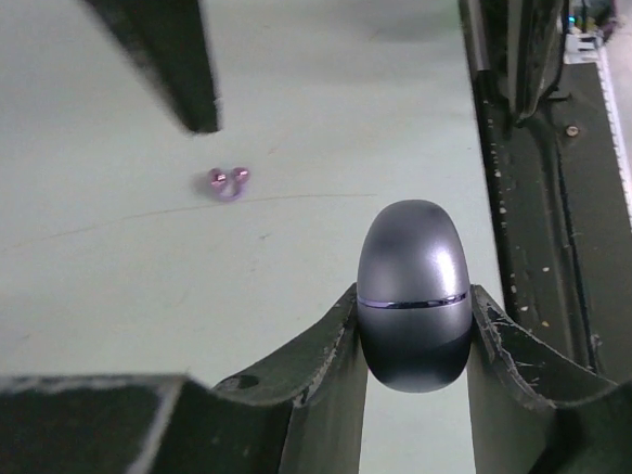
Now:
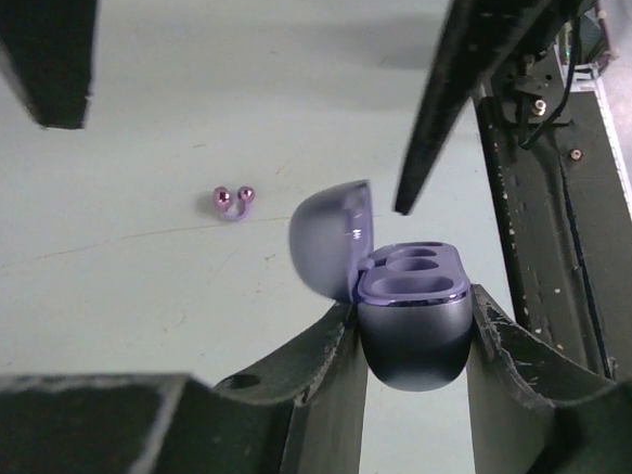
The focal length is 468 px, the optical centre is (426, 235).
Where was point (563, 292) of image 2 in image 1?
[551, 271]
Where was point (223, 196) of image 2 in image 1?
[218, 178]
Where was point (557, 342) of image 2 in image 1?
[543, 320]
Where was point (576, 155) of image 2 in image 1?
[572, 132]
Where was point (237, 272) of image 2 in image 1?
[234, 251]
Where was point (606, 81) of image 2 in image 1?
[610, 52]
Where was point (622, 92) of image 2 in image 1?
[626, 63]
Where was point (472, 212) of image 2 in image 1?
[463, 190]
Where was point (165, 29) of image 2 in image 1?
hidden
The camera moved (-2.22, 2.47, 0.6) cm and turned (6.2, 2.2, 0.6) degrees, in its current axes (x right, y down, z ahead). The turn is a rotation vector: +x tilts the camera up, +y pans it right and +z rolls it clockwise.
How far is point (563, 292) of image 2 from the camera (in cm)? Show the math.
Same point in image 1: (551, 271)
Lens distortion: small
Corrected for the turn = (551, 271) rotated by (-6.2, -2.2, -0.6) degrees = (534, 321)
Shift in x = 534 - 563 = -29 px
Pixels from centre = 534 - 426 = 108 px
Depth = (focal length · move right - pixels from centre · move ahead) / shift = (468 · (-2.22) - 108 · 0.6) / (-29) = (-1038.96 - 64.8) / (-29) = -1103.76 / (-29) = 38.1 cm
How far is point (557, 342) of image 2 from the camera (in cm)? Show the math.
Same point in image 1: (543, 320)
Lens distortion: small
Corrected for the turn = (543, 320) rotated by (-6.2, -2.2, -0.6) degrees = (528, 371)
Shift in x = 528 - 557 = -29 px
Pixels from centre = 528 - 426 = 102 px
Depth = (focal length · move right - pixels from centre · move ahead) / shift = (468 · (-2.22) - 102 · 0.6) / (-29) = (-1038.96 - 61.2) / (-29) = -1100.16 / (-29) = 37.9 cm
